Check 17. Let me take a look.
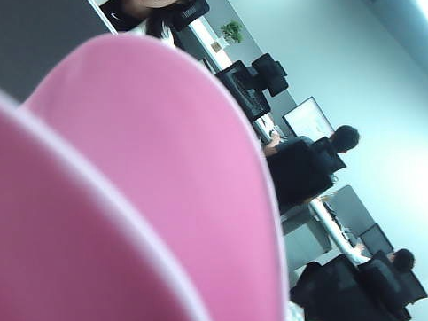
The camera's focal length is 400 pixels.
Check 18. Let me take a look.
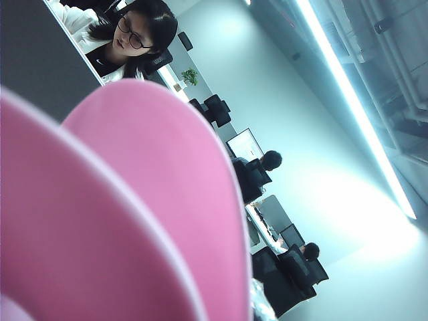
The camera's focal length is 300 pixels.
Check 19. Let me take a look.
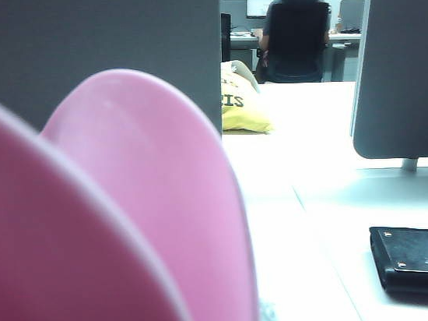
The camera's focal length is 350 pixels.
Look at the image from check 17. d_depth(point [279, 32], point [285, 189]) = 0.8 meters
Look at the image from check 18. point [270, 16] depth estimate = 4.2 meters
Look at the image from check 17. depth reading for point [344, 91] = 4.2 meters
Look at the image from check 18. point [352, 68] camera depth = 3.8 meters
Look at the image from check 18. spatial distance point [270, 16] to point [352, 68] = 1.3 meters
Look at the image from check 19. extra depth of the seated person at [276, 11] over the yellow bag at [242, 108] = 2.1 meters
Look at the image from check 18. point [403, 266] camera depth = 4.2 meters
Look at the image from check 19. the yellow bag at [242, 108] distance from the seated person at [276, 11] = 2.4 meters
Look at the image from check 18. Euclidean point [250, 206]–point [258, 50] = 2.2 meters
